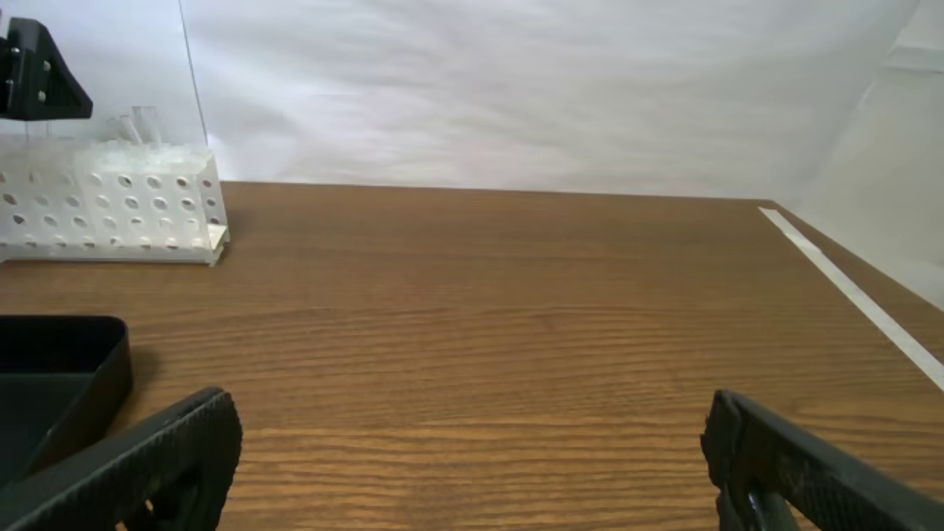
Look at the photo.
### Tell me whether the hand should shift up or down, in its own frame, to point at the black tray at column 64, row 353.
down

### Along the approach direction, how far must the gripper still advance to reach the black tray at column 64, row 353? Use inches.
about 6.5 in

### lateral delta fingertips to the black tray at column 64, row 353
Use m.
left 0.262 m

